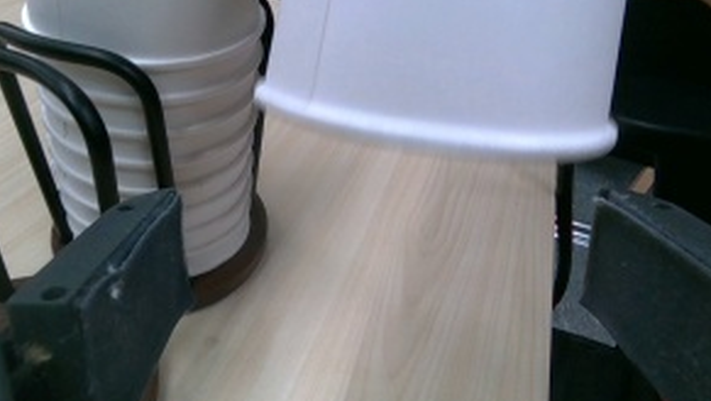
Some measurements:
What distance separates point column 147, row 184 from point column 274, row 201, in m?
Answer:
About 0.117 m apart.
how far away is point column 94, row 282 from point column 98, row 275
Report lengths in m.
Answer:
About 0.002 m.
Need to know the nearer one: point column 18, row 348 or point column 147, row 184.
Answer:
That would be point column 18, row 348.
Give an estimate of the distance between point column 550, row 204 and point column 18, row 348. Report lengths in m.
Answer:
Roughly 0.346 m in a straight line.
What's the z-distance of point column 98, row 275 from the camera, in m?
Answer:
Approximately 0.069 m.
